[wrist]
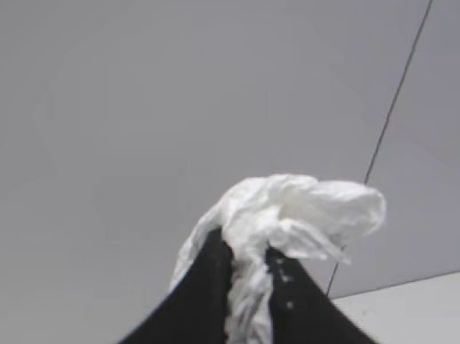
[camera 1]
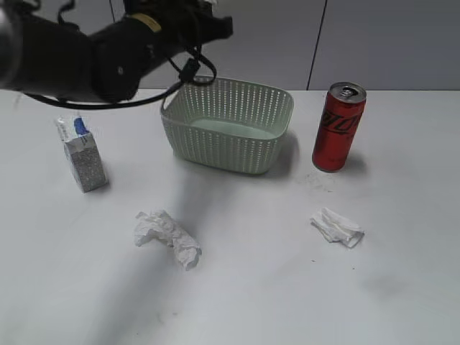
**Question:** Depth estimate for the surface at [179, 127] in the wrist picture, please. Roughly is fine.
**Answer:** 31 centimetres.

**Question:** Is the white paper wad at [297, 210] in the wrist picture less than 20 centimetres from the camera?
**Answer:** Yes.

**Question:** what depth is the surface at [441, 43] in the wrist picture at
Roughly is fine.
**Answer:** 35 centimetres.

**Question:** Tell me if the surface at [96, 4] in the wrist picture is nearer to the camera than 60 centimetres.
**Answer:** Yes.

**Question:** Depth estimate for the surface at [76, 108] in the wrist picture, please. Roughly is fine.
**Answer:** 27 centimetres.

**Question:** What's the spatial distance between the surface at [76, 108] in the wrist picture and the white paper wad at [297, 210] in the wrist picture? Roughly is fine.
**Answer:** 20 centimetres.

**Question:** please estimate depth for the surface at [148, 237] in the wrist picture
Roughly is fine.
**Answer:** 34 centimetres.

